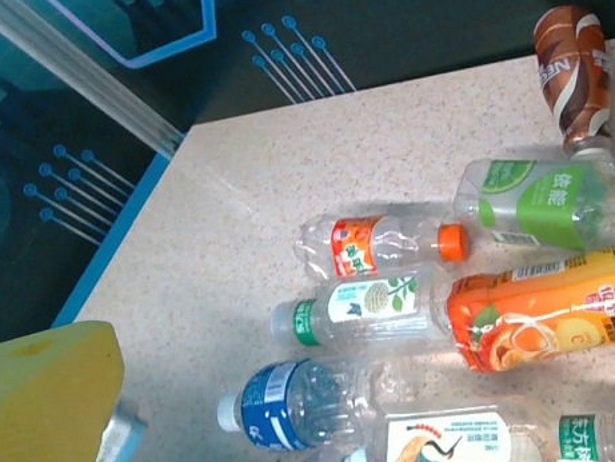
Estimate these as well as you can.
If the wrist camera rolled 180 degrees about its lens axis, on which side of the white cap at x=226, y=411 would the white-capped bottle at x=570, y=204 appear, right or left?
[A] right
[B] left
=> B
Along the camera's left-right direction, which way would the white cap at x=226, y=411 have to move to get farther from the white-capped bottle at x=570, y=204: right or left?
[A] left
[B] right
=> A
